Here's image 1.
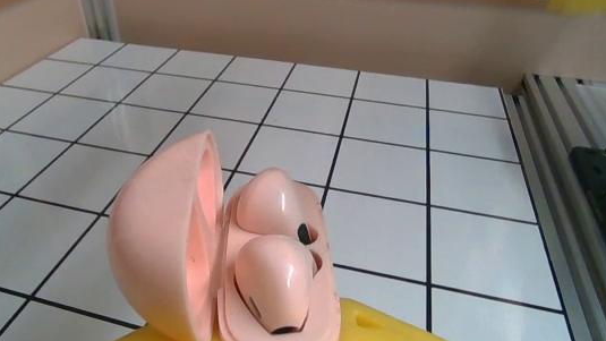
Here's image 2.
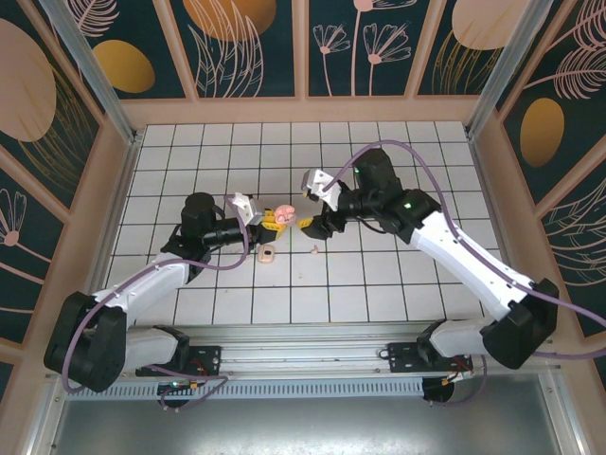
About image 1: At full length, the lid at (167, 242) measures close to 1.3 inches.
